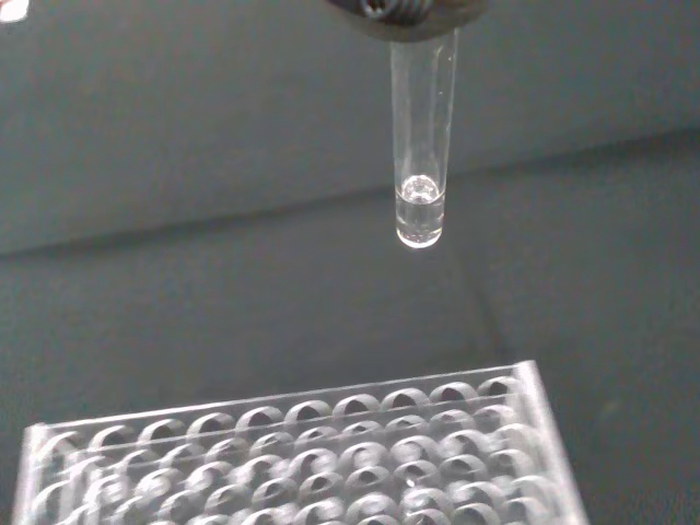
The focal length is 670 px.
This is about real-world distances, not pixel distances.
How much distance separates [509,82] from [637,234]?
0.18 m

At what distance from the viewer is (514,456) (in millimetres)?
369

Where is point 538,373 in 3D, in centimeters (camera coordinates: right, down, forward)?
(11.2, 6.7, 40.5)

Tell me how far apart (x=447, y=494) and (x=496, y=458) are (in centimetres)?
3.4

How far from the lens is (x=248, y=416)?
1.276 ft

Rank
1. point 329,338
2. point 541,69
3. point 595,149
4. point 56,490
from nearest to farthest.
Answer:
point 56,490 < point 329,338 < point 595,149 < point 541,69

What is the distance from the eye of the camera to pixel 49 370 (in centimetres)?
42.7

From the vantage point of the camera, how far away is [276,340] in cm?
42.9

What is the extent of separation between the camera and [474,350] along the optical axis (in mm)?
417

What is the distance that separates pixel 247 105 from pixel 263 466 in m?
0.31

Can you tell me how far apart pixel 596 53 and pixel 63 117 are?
1.492 ft

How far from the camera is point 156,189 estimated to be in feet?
1.68

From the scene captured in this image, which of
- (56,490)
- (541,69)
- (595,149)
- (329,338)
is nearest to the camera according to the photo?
(56,490)

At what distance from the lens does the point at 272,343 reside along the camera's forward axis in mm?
428

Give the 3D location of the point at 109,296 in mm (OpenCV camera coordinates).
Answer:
(-165, 23, 457)

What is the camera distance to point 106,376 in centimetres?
42.2

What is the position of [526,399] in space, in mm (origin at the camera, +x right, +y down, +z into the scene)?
(100, 79, 388)

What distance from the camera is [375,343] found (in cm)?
42.4

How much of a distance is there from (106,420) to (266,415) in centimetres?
8.7

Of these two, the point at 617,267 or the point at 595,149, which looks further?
the point at 595,149

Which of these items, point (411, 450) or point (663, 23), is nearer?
point (411, 450)

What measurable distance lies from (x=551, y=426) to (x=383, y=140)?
0.26m
